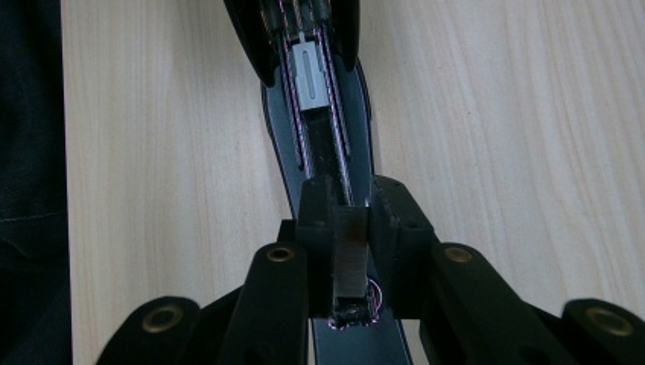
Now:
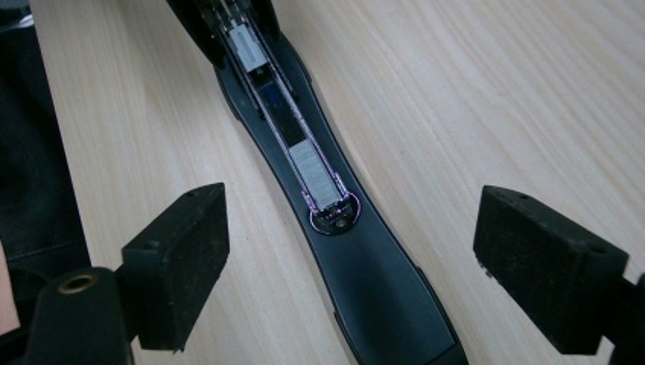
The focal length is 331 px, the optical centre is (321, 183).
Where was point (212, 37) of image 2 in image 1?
[269, 42]
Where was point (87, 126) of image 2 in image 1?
[96, 84]
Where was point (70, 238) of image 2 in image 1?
[52, 210]
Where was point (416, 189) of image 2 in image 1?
hidden
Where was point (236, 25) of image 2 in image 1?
[304, 40]
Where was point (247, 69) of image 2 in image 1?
[301, 105]
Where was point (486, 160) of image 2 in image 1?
[537, 285]
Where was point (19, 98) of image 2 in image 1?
[22, 17]
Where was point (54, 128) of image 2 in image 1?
[57, 71]
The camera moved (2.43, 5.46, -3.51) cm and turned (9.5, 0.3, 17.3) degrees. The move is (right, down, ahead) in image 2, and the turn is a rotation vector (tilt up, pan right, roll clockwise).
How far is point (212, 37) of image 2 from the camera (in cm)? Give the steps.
In image 1: (269, 42)
Lens distortion: small
With the camera's turn undone = (269, 42) rotated by (-9.5, -0.3, -17.3) degrees = (240, 123)
Disparity in y = 123 - 37 = 86 px
Pixels from centre = 123 - 183 = -60 px
Depth = (focal length * move down - pixels from centre * move ahead) / disparity = (331 * 5.46 - (-60) * (-3.51)) / 86 = (1807.26 - 210.6) / 86 = 1596.66 / 86 = 18.6 cm
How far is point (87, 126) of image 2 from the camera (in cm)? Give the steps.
In image 1: (96, 84)
Lens distortion: small
With the camera's turn undone = (96, 84) rotated by (-9.5, -0.3, -17.3) degrees = (87, 210)
Disparity in y = 210 - 126 = 84 px
Pixels from centre = 210 - 183 = 27 px
Depth = (focal length * move down - pixels from centre * move ahead) / disparity = (331 * 5.46 - 27 * (-3.51)) / 84 = (1807.26 - (-94.77)) / 84 = 1902.03 / 84 = 22.6 cm
